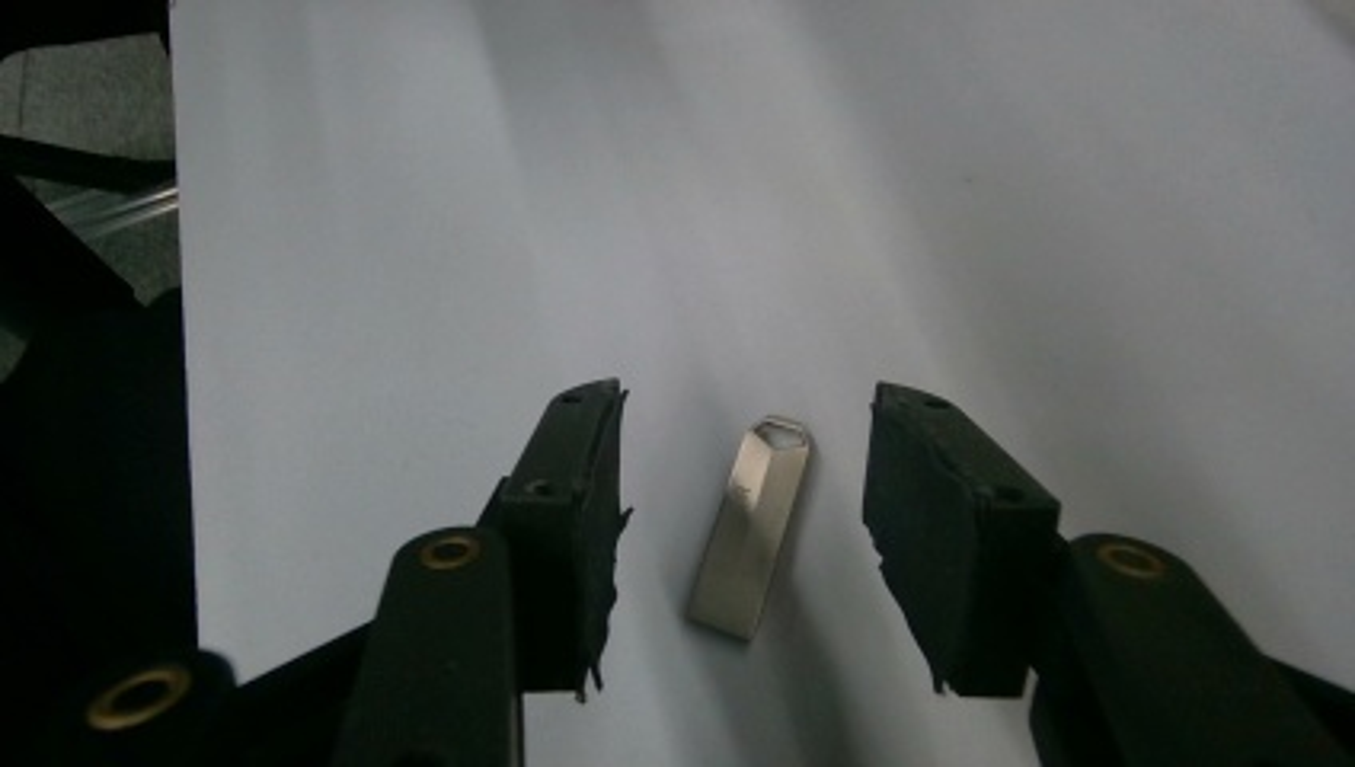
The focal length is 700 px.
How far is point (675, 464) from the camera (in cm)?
13.3
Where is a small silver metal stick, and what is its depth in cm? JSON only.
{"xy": [749, 528], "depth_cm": 12.3}
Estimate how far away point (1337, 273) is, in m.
0.126
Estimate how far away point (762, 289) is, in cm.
14.4
